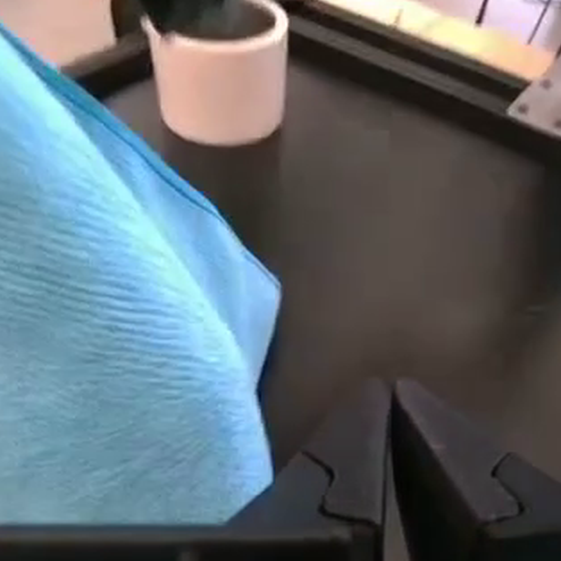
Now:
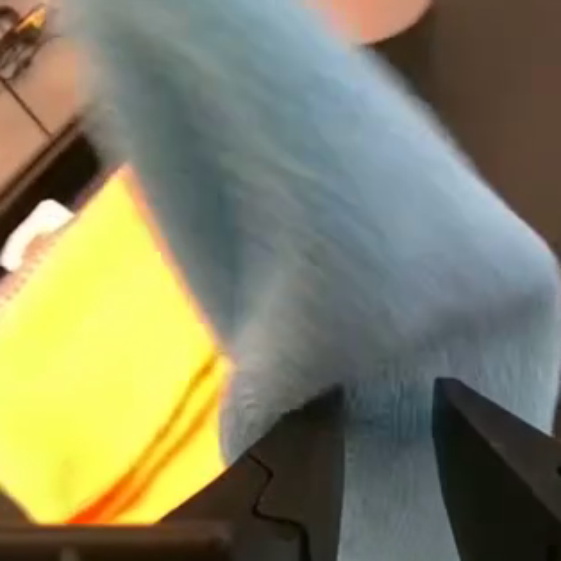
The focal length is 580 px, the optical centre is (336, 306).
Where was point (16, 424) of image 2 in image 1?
out of view
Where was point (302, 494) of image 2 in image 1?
on the gripper
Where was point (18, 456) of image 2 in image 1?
out of view
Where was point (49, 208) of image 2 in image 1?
out of view
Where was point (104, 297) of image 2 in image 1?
out of view
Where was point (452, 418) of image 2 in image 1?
on the gripper
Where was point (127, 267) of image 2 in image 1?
out of view
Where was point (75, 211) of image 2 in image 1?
out of view
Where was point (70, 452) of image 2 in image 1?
out of view
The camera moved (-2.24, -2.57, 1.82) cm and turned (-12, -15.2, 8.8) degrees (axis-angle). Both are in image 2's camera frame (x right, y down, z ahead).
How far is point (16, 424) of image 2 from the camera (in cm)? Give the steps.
Match in image 1: out of view, so can't triangulate
Depth by eye: about 25.8 cm
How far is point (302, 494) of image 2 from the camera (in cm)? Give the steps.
Match in image 1: it moves with the camera, so can't triangulate
Depth by eye: about 6.4 cm
